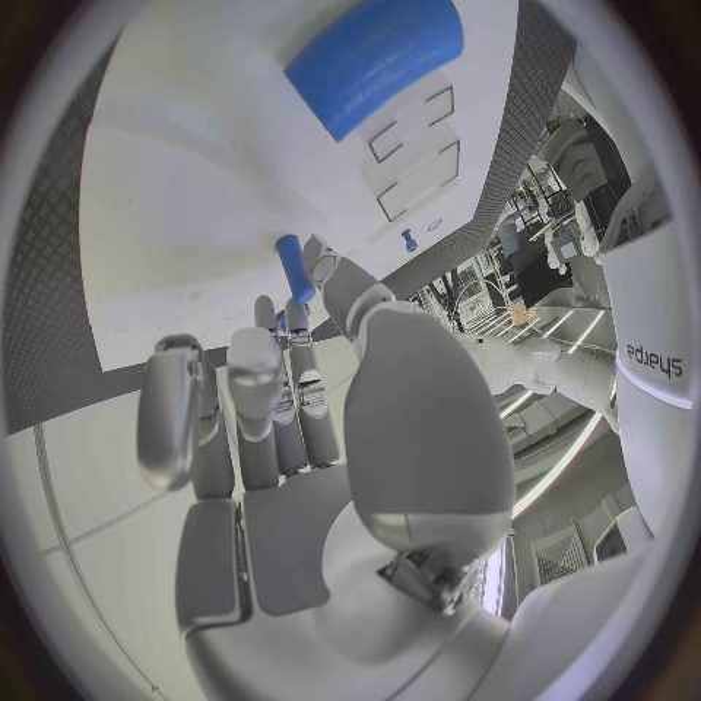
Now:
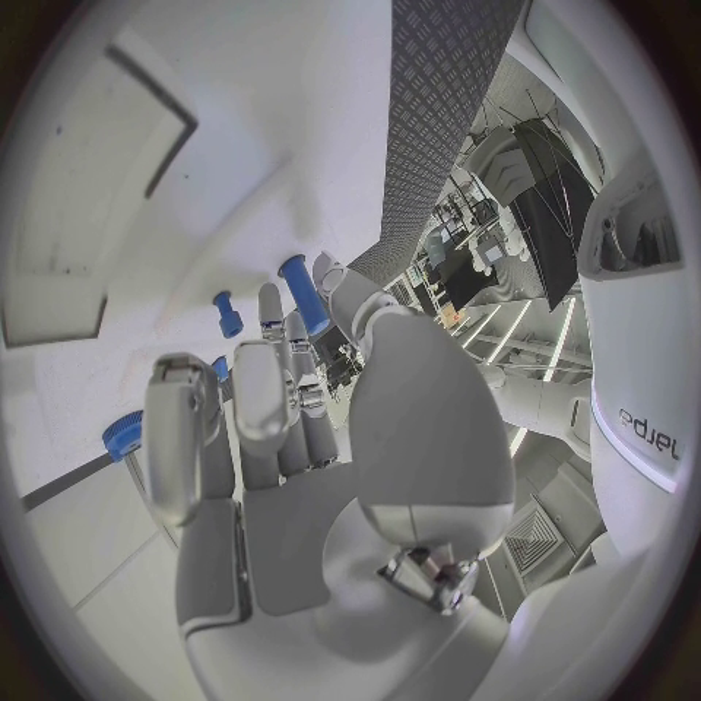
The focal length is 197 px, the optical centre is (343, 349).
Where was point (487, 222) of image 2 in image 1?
[562, 215]
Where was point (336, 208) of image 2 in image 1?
[460, 197]
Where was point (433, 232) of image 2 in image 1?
[507, 219]
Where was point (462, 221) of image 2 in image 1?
[537, 210]
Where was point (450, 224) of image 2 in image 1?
[525, 212]
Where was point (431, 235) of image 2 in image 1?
[505, 222]
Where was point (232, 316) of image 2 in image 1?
[412, 239]
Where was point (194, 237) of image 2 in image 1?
[417, 197]
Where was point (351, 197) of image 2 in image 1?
[466, 192]
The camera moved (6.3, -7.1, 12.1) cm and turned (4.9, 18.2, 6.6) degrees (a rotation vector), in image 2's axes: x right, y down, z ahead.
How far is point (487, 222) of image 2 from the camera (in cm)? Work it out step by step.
In image 1: (562, 215)
Lens distortion: too large to triangulate
Estimated depth ~ 182.7 cm
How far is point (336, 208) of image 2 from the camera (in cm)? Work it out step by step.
In image 1: (460, 197)
Lens distortion: too large to triangulate
Estimated depth ~ 11.6 cm
